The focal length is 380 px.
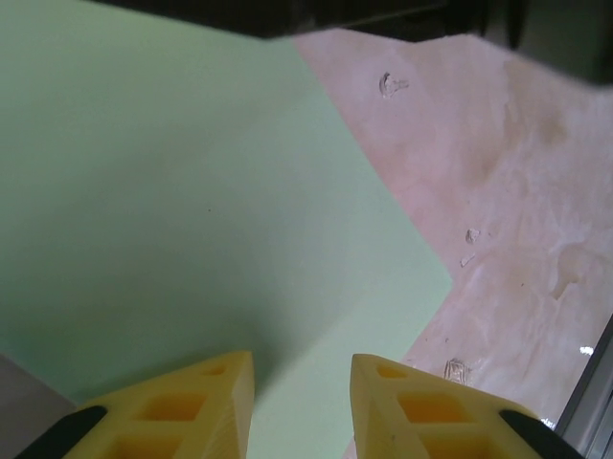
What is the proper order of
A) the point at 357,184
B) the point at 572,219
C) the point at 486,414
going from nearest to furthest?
the point at 486,414
the point at 357,184
the point at 572,219

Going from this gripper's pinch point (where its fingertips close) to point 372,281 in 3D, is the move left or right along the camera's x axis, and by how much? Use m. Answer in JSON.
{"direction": "right", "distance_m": 0.023}

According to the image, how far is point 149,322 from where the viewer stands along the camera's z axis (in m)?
0.085

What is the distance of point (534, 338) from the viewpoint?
7.61 inches

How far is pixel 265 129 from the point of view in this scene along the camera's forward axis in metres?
0.099

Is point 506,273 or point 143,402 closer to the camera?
point 143,402

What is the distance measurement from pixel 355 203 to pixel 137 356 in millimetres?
74

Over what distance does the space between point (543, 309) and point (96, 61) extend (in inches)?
8.75

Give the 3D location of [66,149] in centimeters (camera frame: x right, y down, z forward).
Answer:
(-4.7, -1.7, 7.4)

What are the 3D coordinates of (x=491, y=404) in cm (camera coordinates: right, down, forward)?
(3.4, 3.0, 6.5)

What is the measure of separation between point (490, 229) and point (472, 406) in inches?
4.57

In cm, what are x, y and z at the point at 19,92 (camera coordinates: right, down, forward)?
(-5.3, -2.6, 7.0)

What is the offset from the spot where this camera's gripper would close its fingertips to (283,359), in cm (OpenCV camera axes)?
(-0.5, 0.1, 1.3)

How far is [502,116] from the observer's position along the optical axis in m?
0.163

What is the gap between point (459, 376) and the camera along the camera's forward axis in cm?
15.6

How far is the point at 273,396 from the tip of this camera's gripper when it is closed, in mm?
18

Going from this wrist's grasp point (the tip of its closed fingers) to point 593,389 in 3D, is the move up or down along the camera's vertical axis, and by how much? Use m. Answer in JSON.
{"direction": "down", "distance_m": 0.070}

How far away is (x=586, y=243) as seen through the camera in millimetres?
225

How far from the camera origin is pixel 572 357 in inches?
8.78

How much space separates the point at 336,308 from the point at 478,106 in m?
0.103

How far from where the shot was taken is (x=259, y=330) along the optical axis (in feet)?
0.332

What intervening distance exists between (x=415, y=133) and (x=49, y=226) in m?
0.112

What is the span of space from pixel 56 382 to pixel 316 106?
92 millimetres

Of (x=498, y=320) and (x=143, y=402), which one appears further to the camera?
(x=498, y=320)

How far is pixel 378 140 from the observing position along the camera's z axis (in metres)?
0.122

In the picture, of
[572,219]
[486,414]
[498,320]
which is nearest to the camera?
[486,414]
